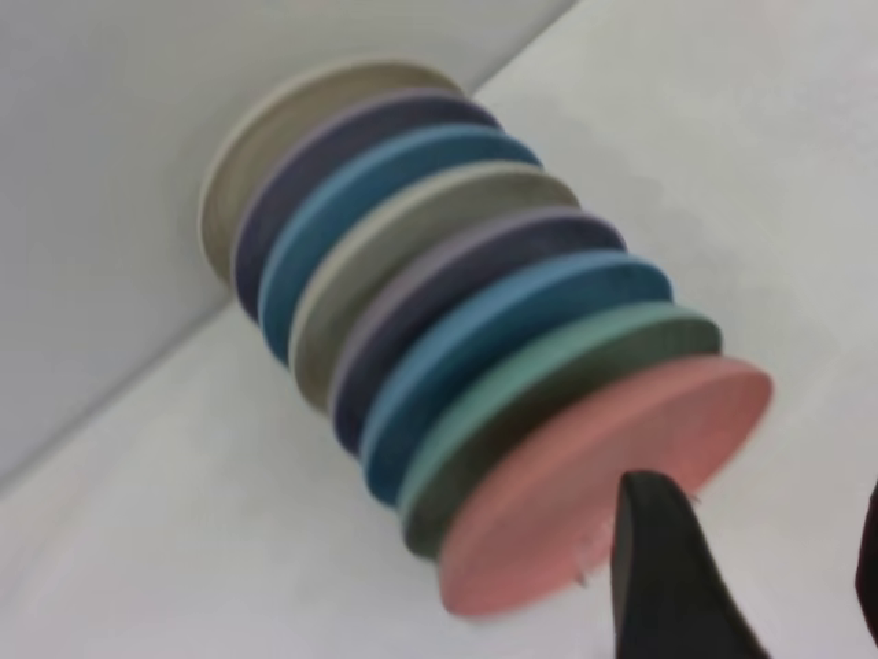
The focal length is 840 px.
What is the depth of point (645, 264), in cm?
40.8
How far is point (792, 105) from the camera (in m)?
0.587
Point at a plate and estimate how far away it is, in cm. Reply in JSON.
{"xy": [556, 291], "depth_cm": 38.0}
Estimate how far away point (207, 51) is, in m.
0.511
